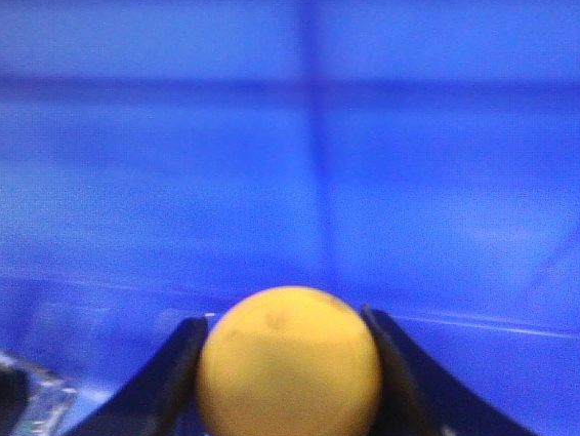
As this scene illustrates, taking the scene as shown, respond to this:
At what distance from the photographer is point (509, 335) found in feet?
0.590

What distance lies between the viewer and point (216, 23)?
0.079 m

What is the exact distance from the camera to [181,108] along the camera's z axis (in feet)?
0.323

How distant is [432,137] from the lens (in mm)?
96

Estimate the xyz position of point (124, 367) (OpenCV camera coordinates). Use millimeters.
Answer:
(-63, 57, 193)

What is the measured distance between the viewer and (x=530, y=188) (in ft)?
0.342

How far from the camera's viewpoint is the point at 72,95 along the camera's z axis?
10.0cm

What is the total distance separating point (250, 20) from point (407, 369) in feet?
0.207

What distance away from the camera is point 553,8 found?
6.9cm

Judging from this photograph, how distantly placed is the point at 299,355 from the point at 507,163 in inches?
2.15

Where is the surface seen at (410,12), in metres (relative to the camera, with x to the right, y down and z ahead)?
(0.017, -0.029, 0.073)

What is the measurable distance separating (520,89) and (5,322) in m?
0.206

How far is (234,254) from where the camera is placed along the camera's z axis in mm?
154

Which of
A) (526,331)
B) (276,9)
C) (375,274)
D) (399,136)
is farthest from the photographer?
(526,331)

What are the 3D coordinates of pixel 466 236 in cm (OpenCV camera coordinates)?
(4.3, 0.5, 12.4)

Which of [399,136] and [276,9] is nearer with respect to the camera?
[276,9]

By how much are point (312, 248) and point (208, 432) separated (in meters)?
0.063

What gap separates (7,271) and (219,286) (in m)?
0.093

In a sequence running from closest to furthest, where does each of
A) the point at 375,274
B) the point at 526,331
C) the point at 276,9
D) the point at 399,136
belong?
the point at 276,9
the point at 399,136
the point at 375,274
the point at 526,331

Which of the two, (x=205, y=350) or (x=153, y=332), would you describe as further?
(x=153, y=332)

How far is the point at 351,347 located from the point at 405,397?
15 mm

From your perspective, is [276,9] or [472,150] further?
[472,150]

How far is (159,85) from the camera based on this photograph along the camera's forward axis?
0.307 feet
